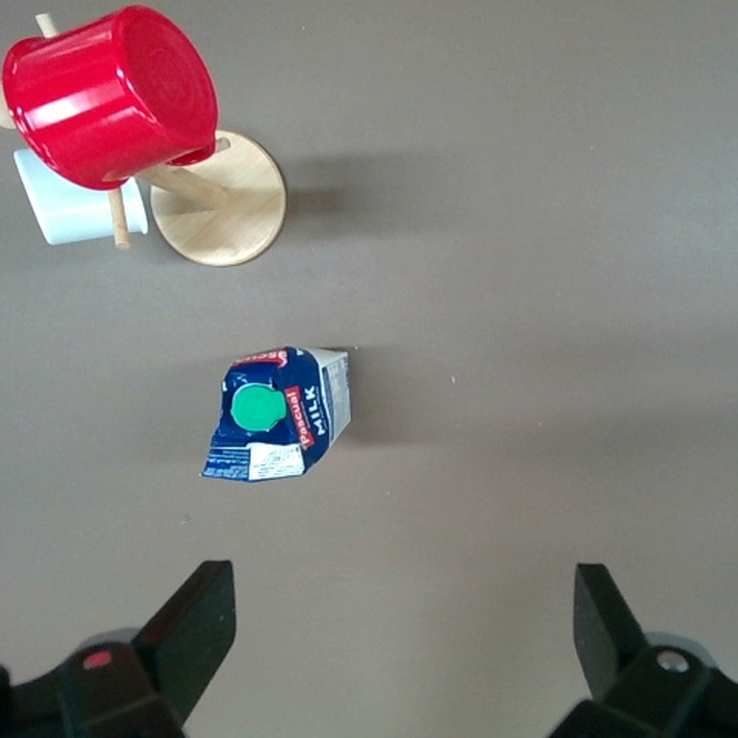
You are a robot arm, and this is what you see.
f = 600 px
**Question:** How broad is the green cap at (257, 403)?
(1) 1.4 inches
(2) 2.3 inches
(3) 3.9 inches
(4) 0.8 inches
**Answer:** 1

